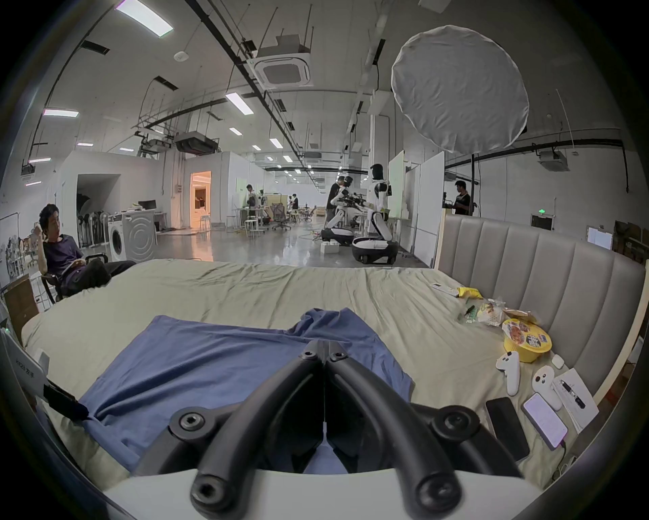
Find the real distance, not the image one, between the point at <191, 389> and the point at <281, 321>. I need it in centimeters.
30.6 cm
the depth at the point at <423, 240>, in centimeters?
289.6 cm
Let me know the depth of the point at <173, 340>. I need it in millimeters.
353 mm
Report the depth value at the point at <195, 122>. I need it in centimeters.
459.6 cm
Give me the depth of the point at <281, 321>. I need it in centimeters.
51.8 cm
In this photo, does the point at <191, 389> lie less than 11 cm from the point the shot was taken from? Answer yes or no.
no
